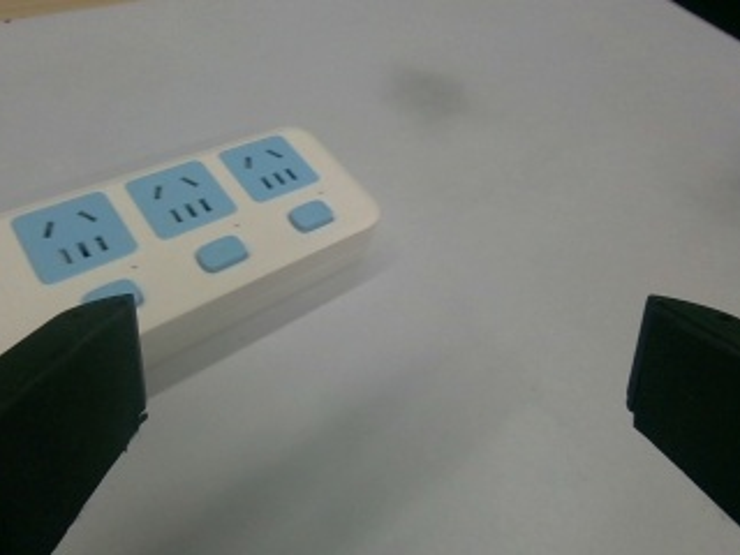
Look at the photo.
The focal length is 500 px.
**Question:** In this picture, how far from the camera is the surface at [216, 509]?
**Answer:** Looks like 16.2 cm.

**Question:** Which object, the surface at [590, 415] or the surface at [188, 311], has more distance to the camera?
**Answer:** My answer is the surface at [590, 415].

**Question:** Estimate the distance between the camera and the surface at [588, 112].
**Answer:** Close to 37.2 cm.

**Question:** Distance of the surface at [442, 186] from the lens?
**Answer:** It's roughly 28.6 cm from the lens.

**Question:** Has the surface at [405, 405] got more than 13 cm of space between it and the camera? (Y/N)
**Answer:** Y

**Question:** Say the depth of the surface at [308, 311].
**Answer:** Close to 21.6 cm.

